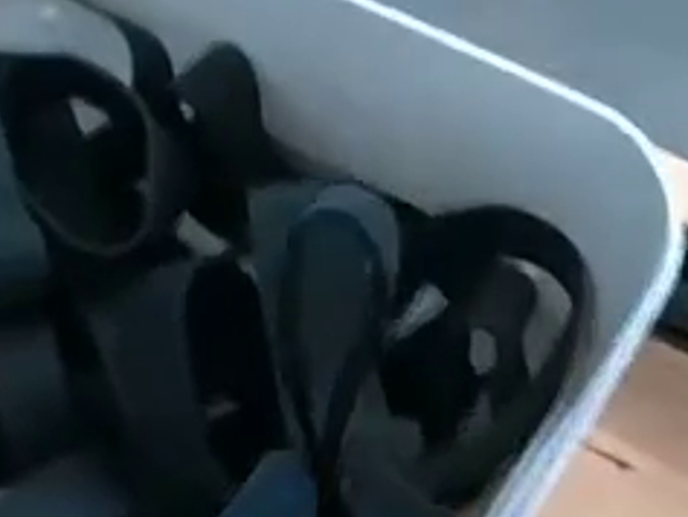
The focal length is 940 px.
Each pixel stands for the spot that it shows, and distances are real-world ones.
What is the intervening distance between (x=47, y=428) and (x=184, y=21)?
9.3 cm

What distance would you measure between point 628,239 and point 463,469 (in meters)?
0.049

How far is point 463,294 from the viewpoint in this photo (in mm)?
189

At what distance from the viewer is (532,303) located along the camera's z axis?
0.611ft

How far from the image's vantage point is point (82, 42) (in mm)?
226

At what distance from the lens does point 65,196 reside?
189 millimetres

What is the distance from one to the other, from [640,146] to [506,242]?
4.0 centimetres

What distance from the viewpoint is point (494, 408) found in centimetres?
17.8

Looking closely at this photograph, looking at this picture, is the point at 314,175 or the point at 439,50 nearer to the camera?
the point at 439,50

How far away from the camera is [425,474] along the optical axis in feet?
0.562

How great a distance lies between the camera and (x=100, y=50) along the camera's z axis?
22.2cm

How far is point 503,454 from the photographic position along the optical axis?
0.172m

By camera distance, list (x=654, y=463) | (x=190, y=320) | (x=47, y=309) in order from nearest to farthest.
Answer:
(x=190, y=320) → (x=47, y=309) → (x=654, y=463)

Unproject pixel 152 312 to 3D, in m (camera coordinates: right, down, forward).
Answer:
(-0.036, 0.010, 0.173)

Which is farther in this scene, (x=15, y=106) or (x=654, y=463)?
(x=654, y=463)

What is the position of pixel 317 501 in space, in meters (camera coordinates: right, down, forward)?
(-0.003, 0.023, 0.087)

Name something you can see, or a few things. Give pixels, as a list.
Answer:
- black rubber band [317,286]

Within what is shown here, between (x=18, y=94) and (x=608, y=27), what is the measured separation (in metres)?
1.150
